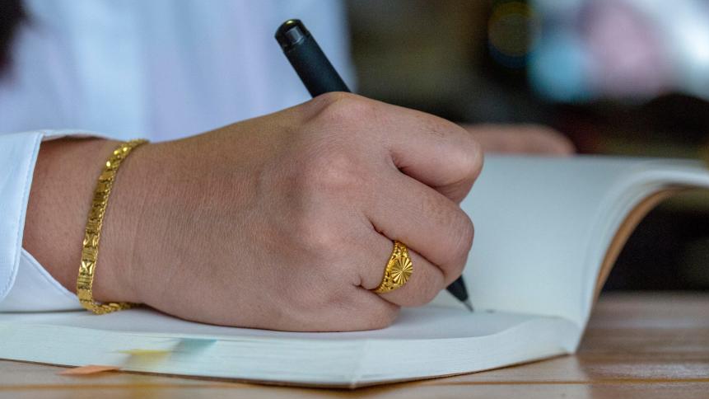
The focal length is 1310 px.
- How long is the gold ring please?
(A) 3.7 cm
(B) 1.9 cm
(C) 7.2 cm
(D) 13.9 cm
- (B) 1.9 cm
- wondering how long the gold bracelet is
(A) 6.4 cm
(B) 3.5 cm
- (A) 6.4 cm
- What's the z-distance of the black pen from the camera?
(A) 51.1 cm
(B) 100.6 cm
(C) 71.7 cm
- (A) 51.1 cm
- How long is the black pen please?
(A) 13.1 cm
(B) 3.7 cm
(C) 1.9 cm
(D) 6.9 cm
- (A) 13.1 cm
